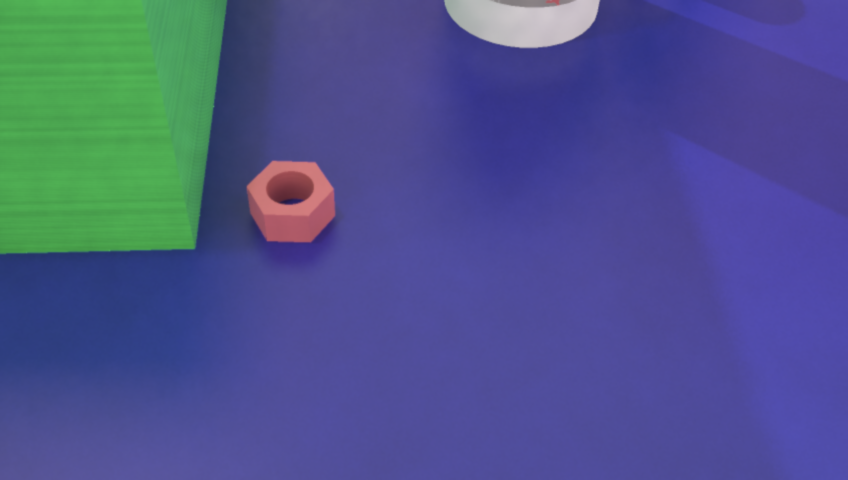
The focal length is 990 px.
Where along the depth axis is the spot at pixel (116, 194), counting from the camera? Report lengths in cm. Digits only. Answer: 23.7
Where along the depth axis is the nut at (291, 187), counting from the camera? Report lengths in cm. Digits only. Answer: 26.2
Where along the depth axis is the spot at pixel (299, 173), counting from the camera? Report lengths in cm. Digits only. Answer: 25.8
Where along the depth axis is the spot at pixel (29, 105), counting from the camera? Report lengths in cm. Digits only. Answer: 21.5
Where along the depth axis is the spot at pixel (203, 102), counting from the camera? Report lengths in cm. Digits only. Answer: 27.2
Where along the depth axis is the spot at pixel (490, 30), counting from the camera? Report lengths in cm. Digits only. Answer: 31.1
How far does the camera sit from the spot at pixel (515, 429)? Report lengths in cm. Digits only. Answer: 22.0
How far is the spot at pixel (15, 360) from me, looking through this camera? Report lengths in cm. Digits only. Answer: 22.8
